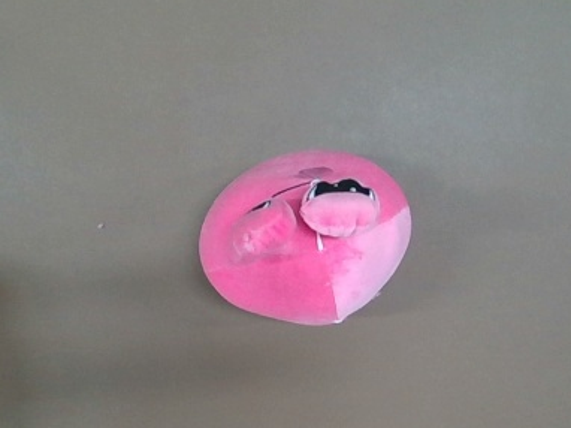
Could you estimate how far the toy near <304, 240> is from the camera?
0.433 metres
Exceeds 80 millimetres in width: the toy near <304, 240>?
Yep
